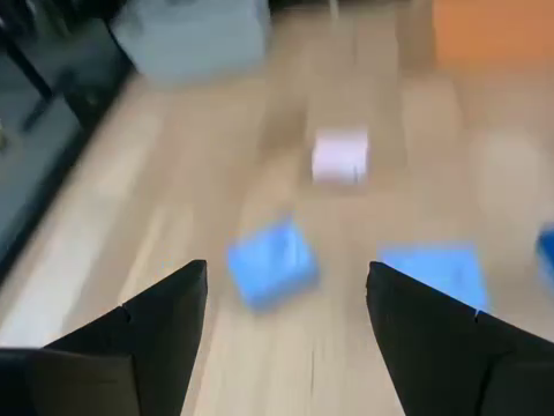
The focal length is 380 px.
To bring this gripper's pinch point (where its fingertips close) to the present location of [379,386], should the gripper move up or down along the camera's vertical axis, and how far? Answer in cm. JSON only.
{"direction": "down", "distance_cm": 8.4}

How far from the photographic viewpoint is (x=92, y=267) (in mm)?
336

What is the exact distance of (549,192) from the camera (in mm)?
273

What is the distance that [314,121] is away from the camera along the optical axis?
1.270ft

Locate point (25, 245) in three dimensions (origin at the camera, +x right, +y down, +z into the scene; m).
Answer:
(-0.267, 0.040, 0.376)

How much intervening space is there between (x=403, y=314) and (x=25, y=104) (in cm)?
325.0

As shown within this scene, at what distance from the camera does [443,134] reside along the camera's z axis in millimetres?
331

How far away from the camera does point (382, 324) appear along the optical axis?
0.096 meters

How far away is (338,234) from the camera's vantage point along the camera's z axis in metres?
0.295

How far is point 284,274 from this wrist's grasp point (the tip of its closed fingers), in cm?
14.4

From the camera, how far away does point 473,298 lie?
21.3 cm

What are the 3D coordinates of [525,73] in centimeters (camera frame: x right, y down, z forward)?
(22.4, -12.1, 35.2)

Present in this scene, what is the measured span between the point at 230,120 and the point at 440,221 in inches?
9.86

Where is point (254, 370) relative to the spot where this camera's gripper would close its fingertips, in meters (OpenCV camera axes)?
(-0.017, 0.086, 0.133)

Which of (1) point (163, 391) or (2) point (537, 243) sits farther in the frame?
(2) point (537, 243)

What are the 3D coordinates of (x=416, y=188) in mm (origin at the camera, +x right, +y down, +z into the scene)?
(109, -15, 303)

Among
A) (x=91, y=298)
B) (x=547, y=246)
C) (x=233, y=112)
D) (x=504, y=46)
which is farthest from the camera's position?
(x=233, y=112)

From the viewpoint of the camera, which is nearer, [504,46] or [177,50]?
[504,46]

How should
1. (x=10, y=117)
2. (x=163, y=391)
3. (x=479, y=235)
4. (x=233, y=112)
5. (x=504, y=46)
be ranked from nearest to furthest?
1. (x=163, y=391)
2. (x=479, y=235)
3. (x=504, y=46)
4. (x=233, y=112)
5. (x=10, y=117)

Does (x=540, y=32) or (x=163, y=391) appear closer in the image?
(x=163, y=391)

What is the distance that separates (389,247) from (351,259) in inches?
1.12

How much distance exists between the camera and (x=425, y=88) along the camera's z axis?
0.374 metres

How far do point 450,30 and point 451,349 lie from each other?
369mm

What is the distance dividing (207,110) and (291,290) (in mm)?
271

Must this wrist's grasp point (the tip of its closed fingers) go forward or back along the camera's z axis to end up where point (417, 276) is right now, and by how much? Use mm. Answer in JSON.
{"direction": "forward", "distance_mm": 120}

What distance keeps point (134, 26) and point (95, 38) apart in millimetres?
3087

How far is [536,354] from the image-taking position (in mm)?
60
